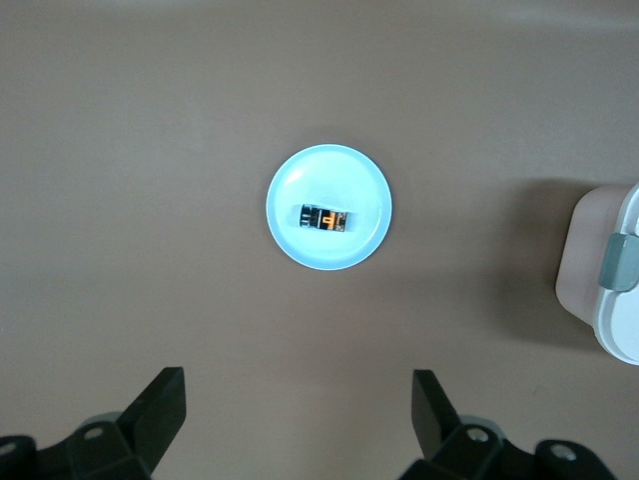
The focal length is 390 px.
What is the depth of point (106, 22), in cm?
56.1
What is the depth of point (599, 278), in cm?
45.4
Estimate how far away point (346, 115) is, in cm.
57.2
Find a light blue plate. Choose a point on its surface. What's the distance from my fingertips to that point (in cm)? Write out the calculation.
Where the fingertips would meet: pixel (298, 390), depth ≈ 16.4 cm
Light blue plate: pixel (333, 177), depth ≈ 58.1 cm
Forward = object depth - fingertip depth = 58.1 - 16.4 = 41.7 cm
Right of the fingertips ≈ 2.7 cm
Down from the fingertips ≈ -16.2 cm
Total distance = √(forward² + right² + down²) = √(41.7² + 2.7² + (-16.2)²) = 44.8 cm
